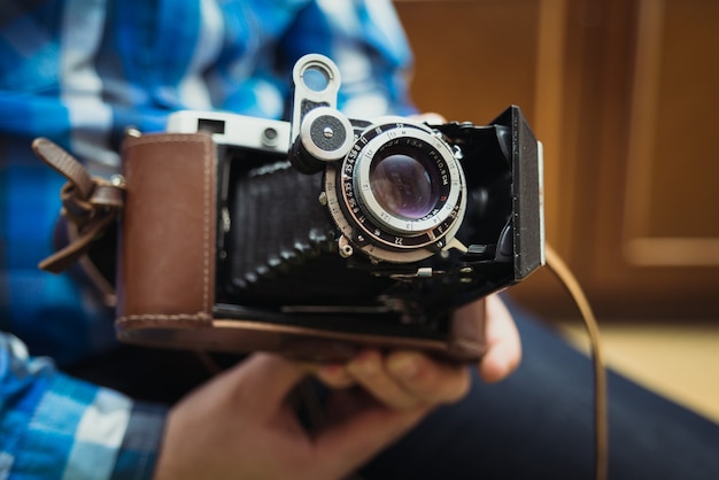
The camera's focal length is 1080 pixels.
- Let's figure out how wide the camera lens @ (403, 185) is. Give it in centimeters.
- approx. 3 cm
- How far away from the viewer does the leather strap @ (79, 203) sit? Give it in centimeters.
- approx. 44 cm
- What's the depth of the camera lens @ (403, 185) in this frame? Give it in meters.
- approx. 0.39 m
